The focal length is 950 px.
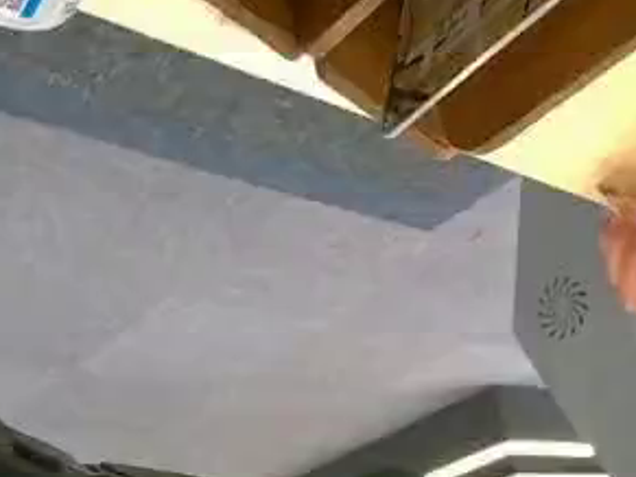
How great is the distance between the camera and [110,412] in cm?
301.1

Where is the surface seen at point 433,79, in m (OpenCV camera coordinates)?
(0.015, -0.021, 0.123)

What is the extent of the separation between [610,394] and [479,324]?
160.0 centimetres

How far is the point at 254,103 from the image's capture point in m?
1.694

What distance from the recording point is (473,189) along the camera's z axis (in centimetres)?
207.1

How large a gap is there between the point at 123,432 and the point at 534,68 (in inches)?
125.14

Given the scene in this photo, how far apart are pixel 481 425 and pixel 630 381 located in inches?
89.42

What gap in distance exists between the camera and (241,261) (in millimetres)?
2231

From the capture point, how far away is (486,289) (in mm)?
2595

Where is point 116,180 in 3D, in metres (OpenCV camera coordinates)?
(-0.365, -0.107, 1.873)

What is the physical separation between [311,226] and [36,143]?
2.040 feet

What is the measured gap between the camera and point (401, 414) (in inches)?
139.24

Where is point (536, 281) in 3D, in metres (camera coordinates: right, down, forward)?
(0.324, 0.063, 1.366)

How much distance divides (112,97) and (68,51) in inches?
5.19

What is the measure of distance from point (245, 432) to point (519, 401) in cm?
100.3

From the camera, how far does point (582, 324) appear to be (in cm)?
128.2

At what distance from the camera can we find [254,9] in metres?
0.166

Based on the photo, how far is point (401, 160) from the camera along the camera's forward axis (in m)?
1.919
